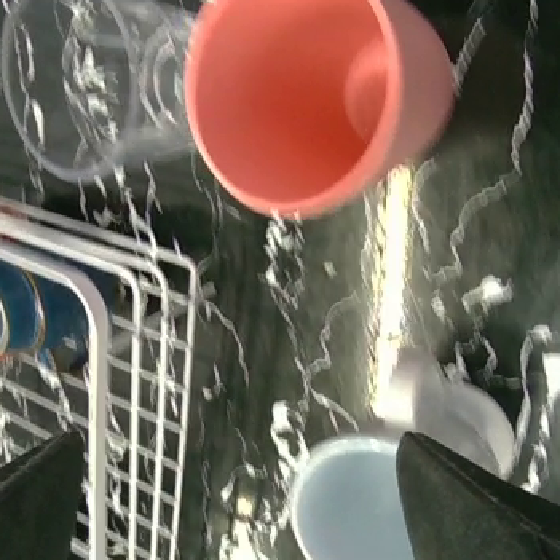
The forward distance from the fingertips along the gripper's pointing direction to the tumbler at (x=310, y=91) is 18.0 centimeters.
The lateral offset of the pale mug at (x=382, y=520) from the gripper fingertips is 6.6 centimeters to the right.
To reach the tumbler at (x=310, y=91), the hand has to go right.
Moving straight along its axis, the tool tip reaches the level of the pale mug at (x=382, y=520) after 5.3 centimeters.
